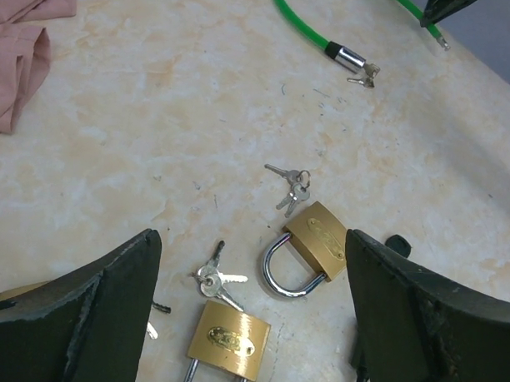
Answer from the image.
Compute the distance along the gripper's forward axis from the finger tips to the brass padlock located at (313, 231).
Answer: roughly 4.4 in
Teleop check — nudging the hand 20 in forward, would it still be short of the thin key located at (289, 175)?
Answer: no
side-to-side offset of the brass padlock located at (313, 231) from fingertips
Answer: right 2.3 in
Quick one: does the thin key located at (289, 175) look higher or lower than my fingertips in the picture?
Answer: higher
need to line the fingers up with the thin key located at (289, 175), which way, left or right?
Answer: right
